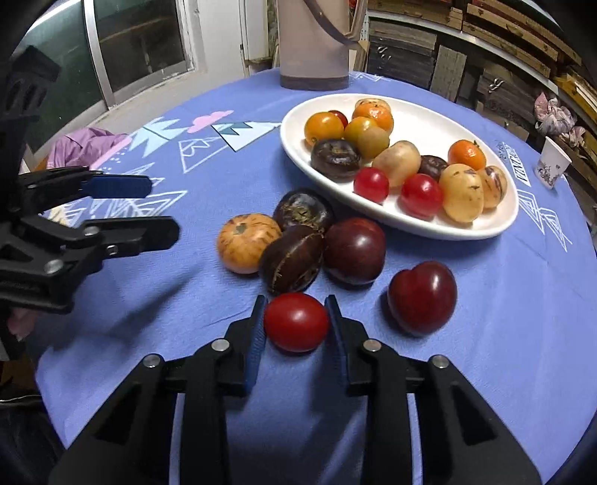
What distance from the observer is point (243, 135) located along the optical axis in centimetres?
26.6

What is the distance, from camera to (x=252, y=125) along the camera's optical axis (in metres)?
0.283

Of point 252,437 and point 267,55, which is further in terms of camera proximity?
point 267,55

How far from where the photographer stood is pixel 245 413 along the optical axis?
0.312ft

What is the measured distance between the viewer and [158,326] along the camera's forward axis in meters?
0.124

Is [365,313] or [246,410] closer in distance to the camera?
[246,410]

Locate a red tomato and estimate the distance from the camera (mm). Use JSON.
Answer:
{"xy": [296, 321], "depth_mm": 98}

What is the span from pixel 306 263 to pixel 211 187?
140 mm

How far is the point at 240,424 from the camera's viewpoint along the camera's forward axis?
0.298 feet

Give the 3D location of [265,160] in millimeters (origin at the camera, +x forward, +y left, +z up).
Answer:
(226, 30, 89)

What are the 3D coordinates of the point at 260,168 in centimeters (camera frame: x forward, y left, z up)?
(21.8, 3.4, 7.7)

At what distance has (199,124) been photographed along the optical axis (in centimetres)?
30.9

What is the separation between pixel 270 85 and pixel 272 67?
1.204m

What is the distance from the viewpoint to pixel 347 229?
12.3cm

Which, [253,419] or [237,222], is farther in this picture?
[237,222]

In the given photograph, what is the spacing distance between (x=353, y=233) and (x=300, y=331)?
2.28 inches

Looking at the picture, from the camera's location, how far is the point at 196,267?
15.1 cm
